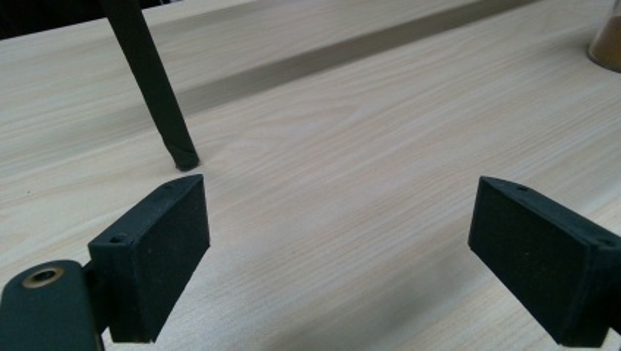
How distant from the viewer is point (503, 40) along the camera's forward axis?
0.37 m

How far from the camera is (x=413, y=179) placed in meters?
0.23

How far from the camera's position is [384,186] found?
0.22 meters

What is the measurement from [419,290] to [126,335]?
0.14m

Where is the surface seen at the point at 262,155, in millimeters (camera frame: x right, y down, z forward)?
(-38, -16, 254)

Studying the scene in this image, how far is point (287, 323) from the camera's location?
0.16m

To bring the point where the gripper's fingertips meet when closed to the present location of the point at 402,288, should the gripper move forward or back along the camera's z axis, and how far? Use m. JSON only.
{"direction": "forward", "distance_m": 0.059}

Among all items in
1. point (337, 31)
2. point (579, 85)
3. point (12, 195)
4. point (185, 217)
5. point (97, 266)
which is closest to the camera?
point (97, 266)

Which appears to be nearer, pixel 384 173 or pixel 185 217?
pixel 185 217

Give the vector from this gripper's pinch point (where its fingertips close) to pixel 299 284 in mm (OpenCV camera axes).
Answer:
(-16, 53, 64)

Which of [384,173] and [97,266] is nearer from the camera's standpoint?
[97,266]

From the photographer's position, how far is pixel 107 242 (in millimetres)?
65

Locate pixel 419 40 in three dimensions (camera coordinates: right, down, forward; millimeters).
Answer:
(132, -165, 383)

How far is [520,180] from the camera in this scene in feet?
0.72

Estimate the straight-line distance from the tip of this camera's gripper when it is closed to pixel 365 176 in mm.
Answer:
122

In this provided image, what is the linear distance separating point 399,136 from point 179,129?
6.63 inches

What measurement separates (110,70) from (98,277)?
403mm

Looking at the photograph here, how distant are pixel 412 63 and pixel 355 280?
0.852 feet

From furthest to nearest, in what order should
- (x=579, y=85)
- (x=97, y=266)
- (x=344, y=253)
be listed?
(x=579, y=85) > (x=344, y=253) > (x=97, y=266)

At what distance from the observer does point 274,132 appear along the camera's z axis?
27.4 cm

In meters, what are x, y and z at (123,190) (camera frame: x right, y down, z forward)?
(-0.139, 0.011, 0.234)

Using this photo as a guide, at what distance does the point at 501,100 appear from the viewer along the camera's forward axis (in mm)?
287

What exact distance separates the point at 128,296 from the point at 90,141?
273mm

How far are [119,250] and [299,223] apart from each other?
0.15 metres

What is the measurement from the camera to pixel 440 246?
189 millimetres

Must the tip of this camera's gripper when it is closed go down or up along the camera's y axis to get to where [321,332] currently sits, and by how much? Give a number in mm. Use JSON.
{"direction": "down", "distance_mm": 71}

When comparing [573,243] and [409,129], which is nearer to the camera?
[573,243]
